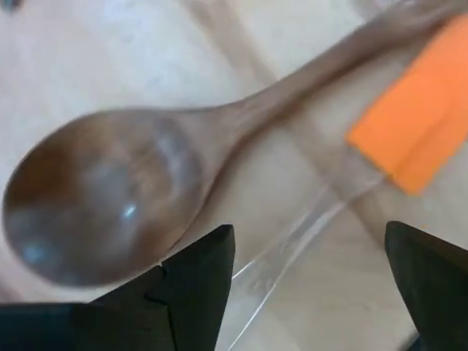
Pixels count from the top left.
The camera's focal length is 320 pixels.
From the fingertips, how would one move along the gripper's axes to arrive at the wooden spoon?
6.7 centimeters left / 1.7 centimeters up / 0.2 centimeters forward
